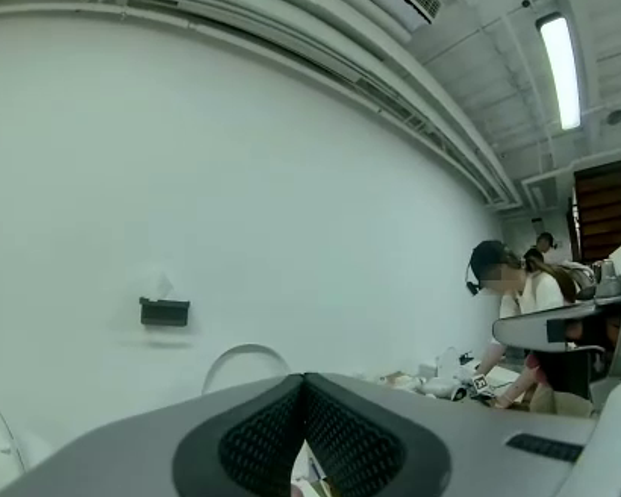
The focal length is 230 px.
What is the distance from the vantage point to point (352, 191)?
1.307 meters

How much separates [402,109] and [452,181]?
3.325 ft

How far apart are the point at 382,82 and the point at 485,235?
2384mm

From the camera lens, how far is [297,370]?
95.9 cm

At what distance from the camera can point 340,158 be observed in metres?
1.297

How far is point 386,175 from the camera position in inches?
60.20

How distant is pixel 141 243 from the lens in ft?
2.302

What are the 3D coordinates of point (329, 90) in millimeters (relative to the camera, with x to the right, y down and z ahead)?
(134, -1042, 1364)

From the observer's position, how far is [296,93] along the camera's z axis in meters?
1.202

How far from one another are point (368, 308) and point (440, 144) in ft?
5.586

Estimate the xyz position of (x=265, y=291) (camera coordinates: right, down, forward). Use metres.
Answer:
(-0.187, 0.181, 0.938)

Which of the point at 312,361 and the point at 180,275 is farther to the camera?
the point at 312,361

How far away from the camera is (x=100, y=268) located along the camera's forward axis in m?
0.610

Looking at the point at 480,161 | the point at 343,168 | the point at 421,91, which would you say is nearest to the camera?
the point at 343,168

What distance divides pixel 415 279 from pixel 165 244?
1.514 metres

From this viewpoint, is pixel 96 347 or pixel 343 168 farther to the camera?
pixel 343 168

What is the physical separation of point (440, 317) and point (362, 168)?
4.295 feet

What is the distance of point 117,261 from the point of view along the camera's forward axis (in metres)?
0.646

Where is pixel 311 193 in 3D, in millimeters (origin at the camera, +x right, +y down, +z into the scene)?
(5, -279, 1143)

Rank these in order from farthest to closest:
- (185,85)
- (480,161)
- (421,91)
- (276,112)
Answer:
(480,161), (421,91), (276,112), (185,85)

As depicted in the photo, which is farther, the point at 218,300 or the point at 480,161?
the point at 480,161

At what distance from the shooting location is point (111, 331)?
0.597 meters

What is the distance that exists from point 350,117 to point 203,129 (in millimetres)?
968
